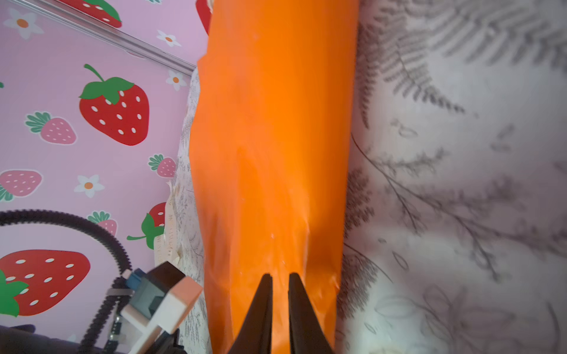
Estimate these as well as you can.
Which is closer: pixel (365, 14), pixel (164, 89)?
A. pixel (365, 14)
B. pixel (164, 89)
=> A
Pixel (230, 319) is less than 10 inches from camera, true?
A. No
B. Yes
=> B
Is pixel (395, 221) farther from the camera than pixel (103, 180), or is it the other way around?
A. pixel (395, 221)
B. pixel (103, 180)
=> B
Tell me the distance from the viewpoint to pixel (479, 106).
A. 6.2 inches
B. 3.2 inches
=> B
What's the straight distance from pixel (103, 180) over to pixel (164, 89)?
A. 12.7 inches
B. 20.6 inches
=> A
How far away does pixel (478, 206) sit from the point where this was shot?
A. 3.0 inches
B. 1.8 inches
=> A
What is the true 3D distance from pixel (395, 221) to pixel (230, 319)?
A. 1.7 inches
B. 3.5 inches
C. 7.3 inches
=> C
